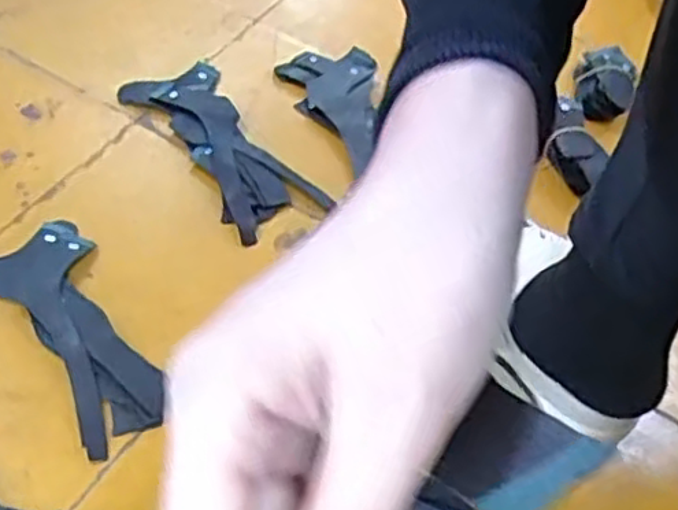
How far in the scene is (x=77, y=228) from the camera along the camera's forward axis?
64.3 cm

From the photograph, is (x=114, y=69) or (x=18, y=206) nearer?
(x=18, y=206)

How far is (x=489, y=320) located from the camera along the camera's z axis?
0.180 meters

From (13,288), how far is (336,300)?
18.50 inches

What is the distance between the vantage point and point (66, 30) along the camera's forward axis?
2.608 feet

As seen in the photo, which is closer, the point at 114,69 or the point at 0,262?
the point at 0,262

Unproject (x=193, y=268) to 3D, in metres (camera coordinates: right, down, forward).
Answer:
(-0.116, 0.011, 0.642)

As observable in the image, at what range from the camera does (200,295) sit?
2.046 ft

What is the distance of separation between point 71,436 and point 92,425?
0.016 metres

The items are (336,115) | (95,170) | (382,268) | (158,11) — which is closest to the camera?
(382,268)

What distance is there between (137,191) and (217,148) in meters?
0.084

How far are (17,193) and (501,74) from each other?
543 millimetres

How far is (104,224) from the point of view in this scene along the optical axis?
2.143 ft

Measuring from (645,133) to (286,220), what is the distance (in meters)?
0.325

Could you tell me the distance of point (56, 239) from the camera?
24.72 inches

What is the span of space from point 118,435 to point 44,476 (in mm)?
56

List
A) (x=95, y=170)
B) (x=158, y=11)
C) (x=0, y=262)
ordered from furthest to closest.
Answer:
(x=158, y=11) → (x=95, y=170) → (x=0, y=262)

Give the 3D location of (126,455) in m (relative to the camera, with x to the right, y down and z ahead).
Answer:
(-0.143, 0.134, 0.530)

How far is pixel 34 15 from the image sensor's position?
80.4 centimetres

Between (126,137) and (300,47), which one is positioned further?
(300,47)

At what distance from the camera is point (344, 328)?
180 mm

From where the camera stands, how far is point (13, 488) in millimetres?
501

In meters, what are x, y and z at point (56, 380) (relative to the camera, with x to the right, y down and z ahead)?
(-0.199, 0.087, 0.556)
